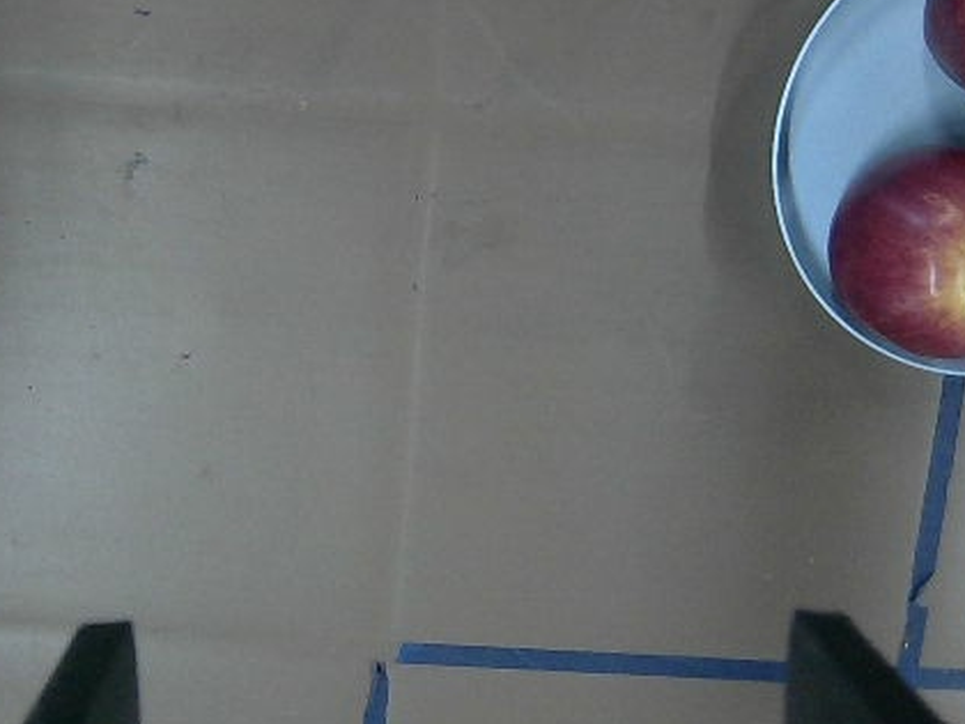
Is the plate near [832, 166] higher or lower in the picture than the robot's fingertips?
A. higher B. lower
A. higher
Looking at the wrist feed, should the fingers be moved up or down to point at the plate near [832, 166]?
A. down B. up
B. up
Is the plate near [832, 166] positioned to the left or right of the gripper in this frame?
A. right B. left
A. right
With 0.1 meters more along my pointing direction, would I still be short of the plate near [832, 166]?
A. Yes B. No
A. Yes
